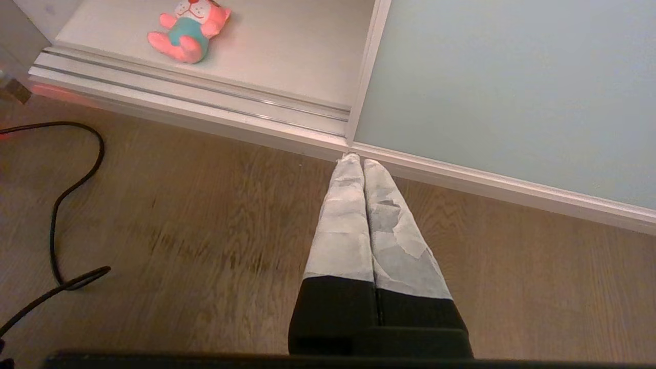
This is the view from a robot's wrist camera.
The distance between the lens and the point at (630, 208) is 27.8 inches.
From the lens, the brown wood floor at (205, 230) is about 26.4 inches away.
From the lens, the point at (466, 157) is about 25.6 inches away.
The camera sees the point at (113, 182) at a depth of 27.3 inches.
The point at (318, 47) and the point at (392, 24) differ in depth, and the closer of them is the point at (392, 24).
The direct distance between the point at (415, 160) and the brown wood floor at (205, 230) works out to 17.9 inches.
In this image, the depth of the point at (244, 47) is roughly 29.6 inches.
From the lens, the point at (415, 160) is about 27.0 inches away.
